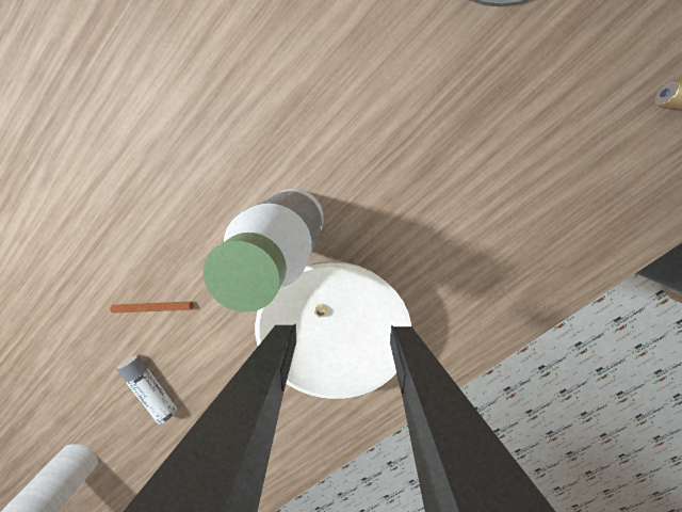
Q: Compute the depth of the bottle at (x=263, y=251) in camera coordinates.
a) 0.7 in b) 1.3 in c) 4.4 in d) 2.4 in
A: c)
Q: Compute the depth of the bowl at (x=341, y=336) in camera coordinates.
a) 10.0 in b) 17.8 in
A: a)
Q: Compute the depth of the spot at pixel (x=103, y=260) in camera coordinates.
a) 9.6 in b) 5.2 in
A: a)
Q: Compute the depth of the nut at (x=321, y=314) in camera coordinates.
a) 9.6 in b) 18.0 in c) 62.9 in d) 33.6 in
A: a)
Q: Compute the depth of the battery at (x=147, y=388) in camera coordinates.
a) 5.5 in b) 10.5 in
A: b)
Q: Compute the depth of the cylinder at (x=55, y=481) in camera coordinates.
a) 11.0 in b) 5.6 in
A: a)
